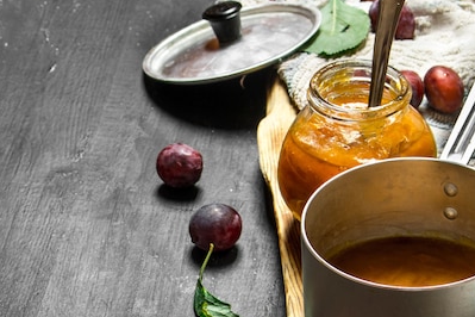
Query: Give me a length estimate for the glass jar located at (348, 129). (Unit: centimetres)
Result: 10.7cm
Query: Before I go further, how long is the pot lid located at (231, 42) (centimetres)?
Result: 15.2cm
